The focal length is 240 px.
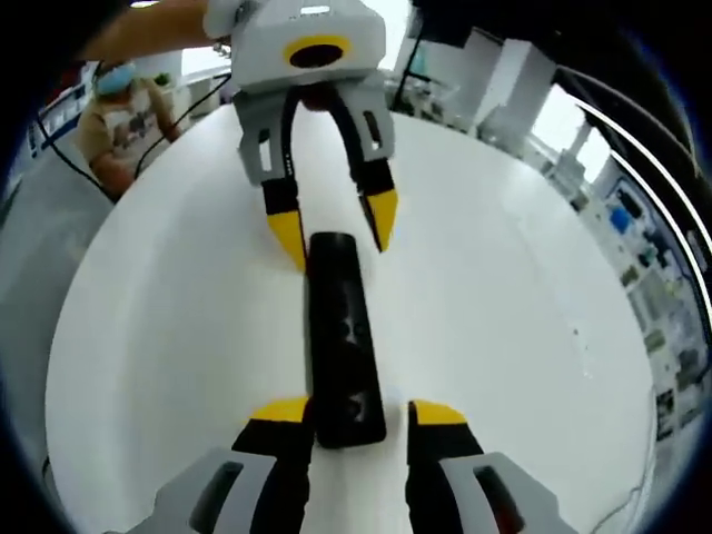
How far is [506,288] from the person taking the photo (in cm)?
21.6

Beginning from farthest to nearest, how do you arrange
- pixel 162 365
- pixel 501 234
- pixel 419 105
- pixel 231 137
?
pixel 419 105, pixel 231 137, pixel 501 234, pixel 162 365

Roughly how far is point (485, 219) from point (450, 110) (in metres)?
2.225

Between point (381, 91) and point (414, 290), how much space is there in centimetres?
15.2

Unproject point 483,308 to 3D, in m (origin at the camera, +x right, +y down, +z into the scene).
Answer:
(0.117, 0.022, 0.194)

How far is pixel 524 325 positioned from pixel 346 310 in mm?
186

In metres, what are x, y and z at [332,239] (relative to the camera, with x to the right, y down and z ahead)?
(-0.019, -0.034, 0.176)

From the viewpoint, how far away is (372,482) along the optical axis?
103 mm

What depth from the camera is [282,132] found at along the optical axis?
0.117m

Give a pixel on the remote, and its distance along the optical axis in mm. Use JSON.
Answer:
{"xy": [343, 334], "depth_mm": 136}

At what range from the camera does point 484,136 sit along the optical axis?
5.100ft

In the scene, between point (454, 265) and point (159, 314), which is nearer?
point (159, 314)

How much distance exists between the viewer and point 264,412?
0.274 feet

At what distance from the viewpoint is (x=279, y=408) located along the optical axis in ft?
0.289

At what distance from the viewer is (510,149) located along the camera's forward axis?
153.6 centimetres

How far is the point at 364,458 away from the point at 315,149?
14.32 inches

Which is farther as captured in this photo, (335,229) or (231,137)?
(231,137)

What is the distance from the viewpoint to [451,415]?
83 mm
